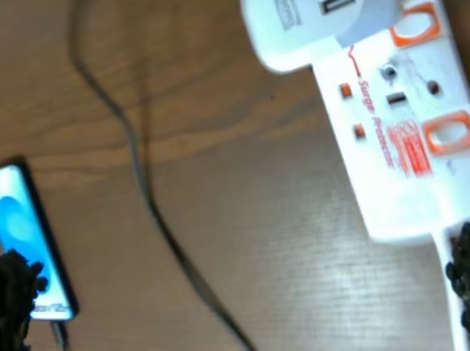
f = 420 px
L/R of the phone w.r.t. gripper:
Left.
